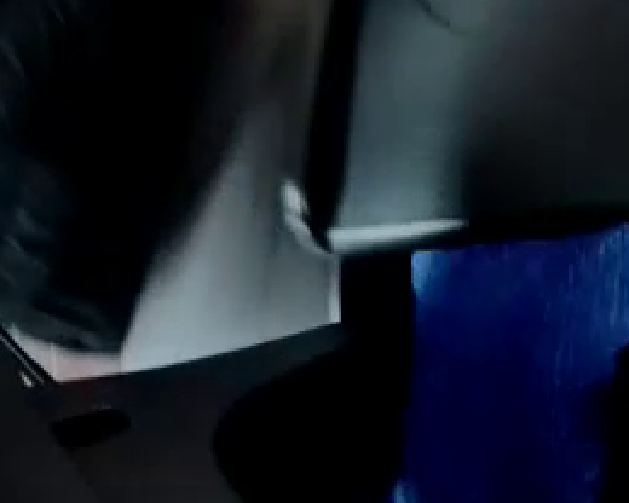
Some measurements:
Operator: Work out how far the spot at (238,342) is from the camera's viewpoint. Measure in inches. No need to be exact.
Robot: Approximately 10 in
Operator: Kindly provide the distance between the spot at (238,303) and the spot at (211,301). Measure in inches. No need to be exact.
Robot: Approximately 1 in
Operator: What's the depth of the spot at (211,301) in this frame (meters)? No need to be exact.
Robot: Approximately 0.27 m
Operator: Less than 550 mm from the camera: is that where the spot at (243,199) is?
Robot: Yep
